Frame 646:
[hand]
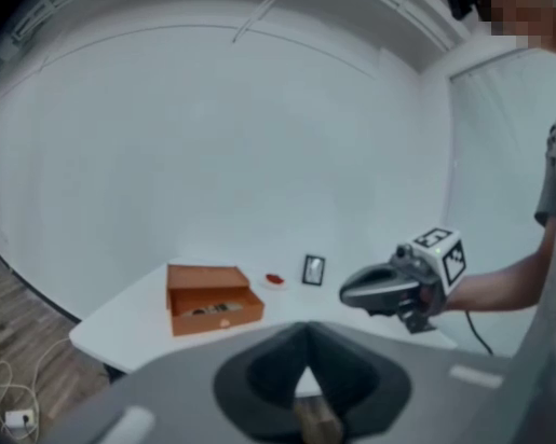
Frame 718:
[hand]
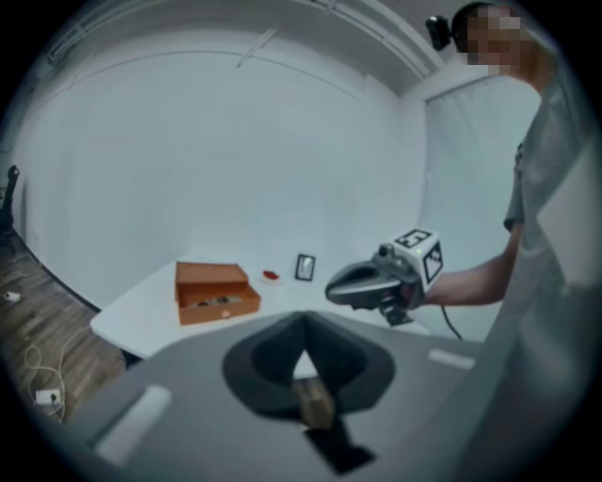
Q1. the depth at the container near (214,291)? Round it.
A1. About 43 centimeters from the camera.

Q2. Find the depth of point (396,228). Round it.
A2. Approximately 86 centimeters.

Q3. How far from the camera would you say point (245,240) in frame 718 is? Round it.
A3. Estimated at 75 centimeters.

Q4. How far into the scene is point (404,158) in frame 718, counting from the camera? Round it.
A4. It's 85 centimeters away.

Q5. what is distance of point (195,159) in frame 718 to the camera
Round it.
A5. Depth: 60 centimeters.

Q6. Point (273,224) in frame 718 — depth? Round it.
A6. I'd estimate 77 centimeters.

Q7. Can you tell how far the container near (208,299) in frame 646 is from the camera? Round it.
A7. Looks like 45 centimeters.

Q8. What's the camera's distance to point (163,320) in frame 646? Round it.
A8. 32 centimeters or so.

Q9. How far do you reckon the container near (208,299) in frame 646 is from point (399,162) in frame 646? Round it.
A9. They're about 118 centimeters apart.

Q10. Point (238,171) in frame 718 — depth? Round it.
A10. I'd say 68 centimeters.

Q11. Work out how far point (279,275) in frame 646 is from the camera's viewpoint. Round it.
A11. It's roughly 81 centimeters from the lens.

